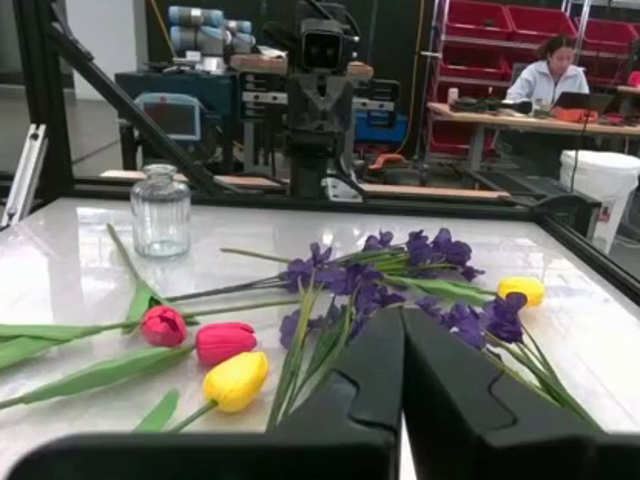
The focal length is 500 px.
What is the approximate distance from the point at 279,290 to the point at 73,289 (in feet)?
0.632

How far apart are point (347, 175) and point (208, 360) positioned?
46.6 cm

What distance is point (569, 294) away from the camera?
532 mm

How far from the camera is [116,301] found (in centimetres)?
46.4

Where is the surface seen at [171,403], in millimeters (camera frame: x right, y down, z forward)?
(-94, 104, 322)

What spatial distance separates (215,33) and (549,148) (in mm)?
2286

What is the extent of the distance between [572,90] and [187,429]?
3.645 meters

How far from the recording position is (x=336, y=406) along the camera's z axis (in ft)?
0.207

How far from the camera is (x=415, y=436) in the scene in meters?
0.086

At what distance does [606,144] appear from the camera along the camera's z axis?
3268mm

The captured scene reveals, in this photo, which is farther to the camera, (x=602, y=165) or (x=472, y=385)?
(x=602, y=165)

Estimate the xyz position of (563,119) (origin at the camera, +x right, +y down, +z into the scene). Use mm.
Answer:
(1595, -786, 3138)

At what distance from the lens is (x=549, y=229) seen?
72.4 centimetres

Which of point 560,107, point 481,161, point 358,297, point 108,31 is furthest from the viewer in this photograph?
point 108,31

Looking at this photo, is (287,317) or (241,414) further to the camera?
(287,317)

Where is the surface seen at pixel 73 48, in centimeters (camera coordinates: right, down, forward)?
(-32.3, -25.1, 67.4)

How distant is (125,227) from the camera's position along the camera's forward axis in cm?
63.9

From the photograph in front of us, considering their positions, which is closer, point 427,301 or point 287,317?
point 287,317

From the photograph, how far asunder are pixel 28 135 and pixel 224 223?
0.294 m

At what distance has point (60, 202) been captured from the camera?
0.716 meters

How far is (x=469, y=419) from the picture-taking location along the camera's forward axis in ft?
0.199

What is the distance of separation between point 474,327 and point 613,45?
4.956 metres

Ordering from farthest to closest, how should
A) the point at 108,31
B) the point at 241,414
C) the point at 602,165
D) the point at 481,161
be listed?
the point at 108,31 > the point at 481,161 > the point at 602,165 > the point at 241,414
